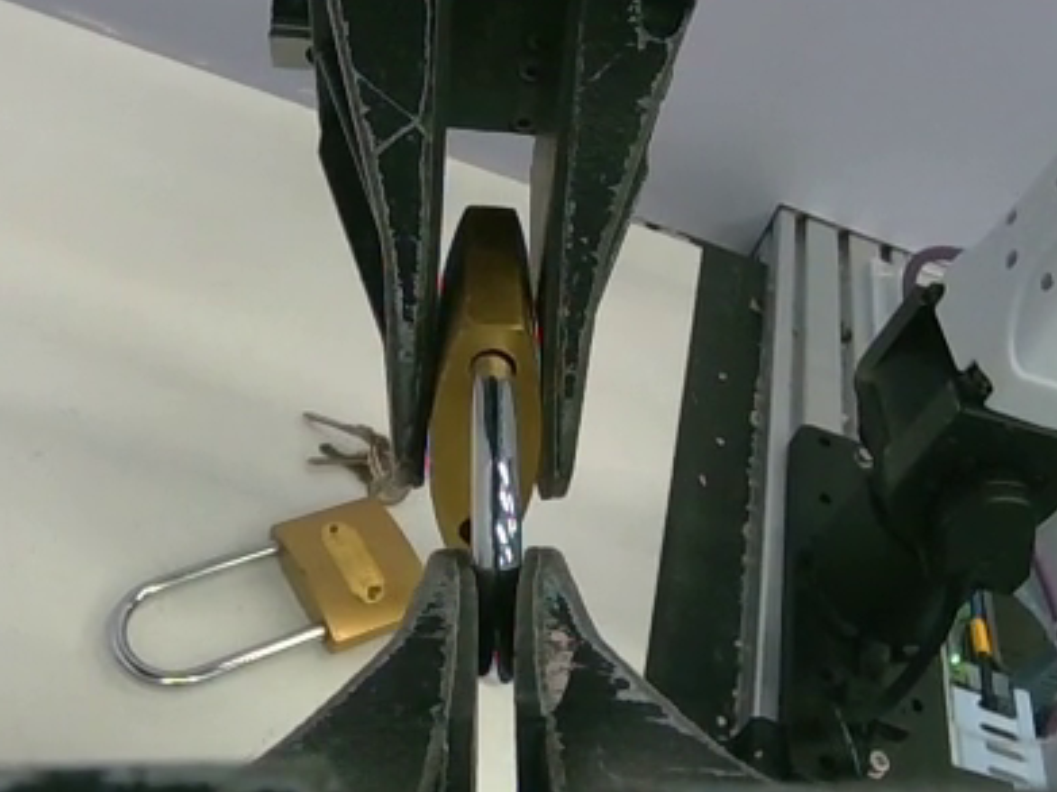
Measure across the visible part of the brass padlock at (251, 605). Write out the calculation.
True size ≈ 11.3 cm
Edges: (111, 652), (413, 551)
Size in pixels = √((413 − 111)² + (652 − 551)²) = 318 px
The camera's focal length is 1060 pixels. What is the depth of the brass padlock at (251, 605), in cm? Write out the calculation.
Depth = focal length × true size / size in pixels = 1060 × 11.3 / 318 = 37.7 cm
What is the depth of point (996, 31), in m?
0.59
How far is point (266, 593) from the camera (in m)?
0.40
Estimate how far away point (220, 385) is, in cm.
45.8
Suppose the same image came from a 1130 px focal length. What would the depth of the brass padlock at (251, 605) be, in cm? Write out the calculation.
Depth = focal length × true size / size in pixels = 1130 × 11.3 / 318 = 40.2 cm
